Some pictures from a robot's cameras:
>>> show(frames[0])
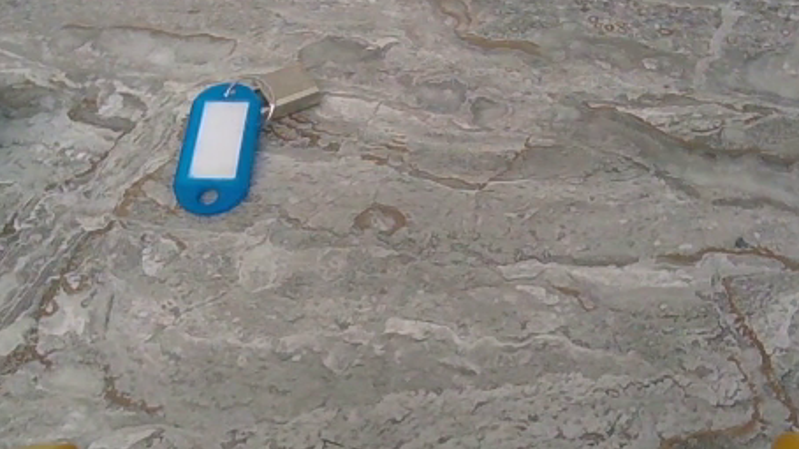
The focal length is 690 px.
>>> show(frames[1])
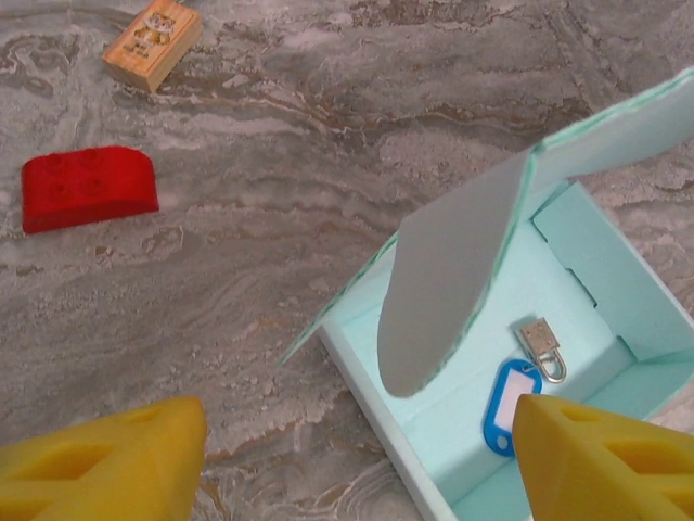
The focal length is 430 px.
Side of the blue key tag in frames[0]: left.
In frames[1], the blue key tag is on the right.
